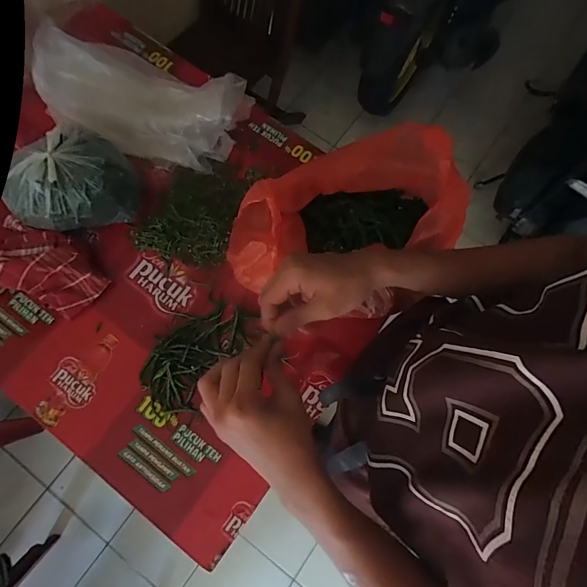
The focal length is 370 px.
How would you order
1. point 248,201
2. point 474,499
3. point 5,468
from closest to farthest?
point 474,499 < point 248,201 < point 5,468

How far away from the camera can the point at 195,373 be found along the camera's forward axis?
721mm

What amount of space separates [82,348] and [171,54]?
2.478 ft

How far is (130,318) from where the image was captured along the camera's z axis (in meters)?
0.755

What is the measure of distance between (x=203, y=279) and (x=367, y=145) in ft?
1.371

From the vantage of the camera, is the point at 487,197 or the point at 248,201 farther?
the point at 487,197

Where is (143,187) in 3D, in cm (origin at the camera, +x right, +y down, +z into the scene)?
(-31.5, -22.3, 77.3)

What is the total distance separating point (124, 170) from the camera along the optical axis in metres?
0.738

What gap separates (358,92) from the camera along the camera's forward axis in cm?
172.3

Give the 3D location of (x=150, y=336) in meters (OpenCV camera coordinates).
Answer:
(-0.289, 0.087, 0.749)

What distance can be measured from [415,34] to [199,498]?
1.682 m

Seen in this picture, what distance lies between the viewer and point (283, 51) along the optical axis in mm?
1665

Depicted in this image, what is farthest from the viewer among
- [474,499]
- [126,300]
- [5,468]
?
[5,468]

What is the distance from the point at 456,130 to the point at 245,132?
4.718ft

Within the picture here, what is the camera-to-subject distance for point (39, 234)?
0.762m

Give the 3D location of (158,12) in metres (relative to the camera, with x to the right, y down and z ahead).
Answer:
(-0.543, -1.135, 1.489)

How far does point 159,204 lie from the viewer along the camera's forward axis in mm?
800

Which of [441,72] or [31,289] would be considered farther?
[441,72]

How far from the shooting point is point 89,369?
0.731 m

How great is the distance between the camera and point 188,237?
79.0 centimetres

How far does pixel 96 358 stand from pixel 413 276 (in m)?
0.646

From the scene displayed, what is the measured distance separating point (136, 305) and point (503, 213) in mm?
1269

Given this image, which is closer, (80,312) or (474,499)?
(474,499)
